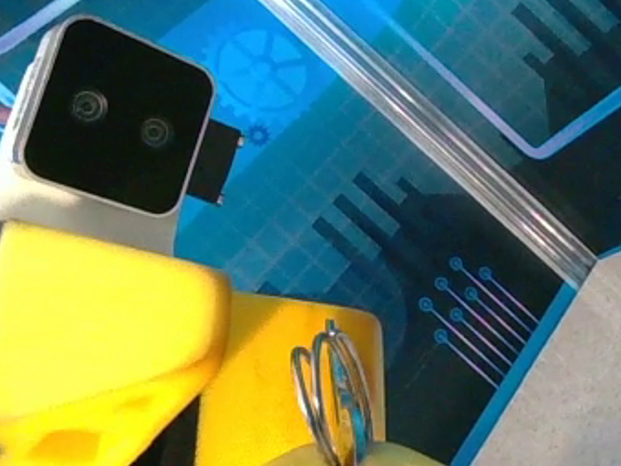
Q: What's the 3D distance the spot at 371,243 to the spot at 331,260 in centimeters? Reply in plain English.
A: ~5.8 cm
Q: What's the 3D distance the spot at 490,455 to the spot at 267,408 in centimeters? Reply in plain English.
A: ~66.5 cm
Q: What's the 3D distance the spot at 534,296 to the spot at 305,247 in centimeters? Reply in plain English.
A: ~31.9 cm
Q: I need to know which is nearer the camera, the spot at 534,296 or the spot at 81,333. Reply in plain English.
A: It looks like the spot at 81,333 is nearer.
